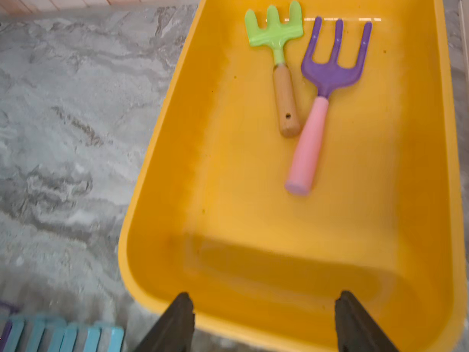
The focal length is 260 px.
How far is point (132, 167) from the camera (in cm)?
32.2
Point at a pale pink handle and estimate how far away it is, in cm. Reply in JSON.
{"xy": [302, 169], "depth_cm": 25.0}
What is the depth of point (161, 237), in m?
0.236
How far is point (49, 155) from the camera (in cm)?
35.2
